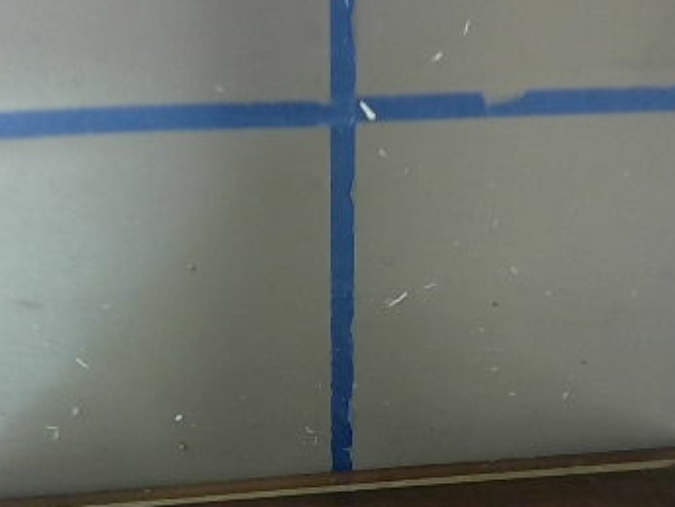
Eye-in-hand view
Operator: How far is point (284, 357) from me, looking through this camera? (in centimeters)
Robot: In this image, the depth of point (284, 357) is roughly 38.7 cm.
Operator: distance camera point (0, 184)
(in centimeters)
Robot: The distance between the lens and point (0, 184) is 35.4 cm.
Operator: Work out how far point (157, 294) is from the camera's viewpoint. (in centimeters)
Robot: In camera coordinates, point (157, 294) has a depth of 37.4 cm.
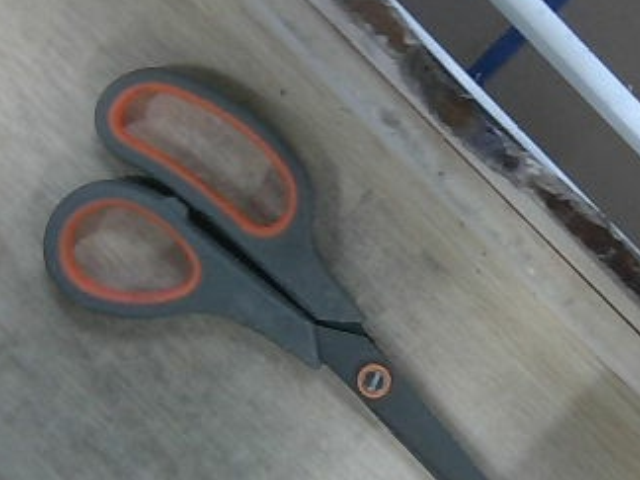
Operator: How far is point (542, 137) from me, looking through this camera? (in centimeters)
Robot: In this image, the depth of point (542, 137) is roughly 39.3 cm.
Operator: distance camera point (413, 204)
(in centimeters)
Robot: The distance between the lens and point (413, 204) is 28.9 cm.
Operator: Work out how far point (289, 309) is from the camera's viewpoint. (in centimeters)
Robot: In camera coordinates, point (289, 309) has a depth of 28.0 cm.
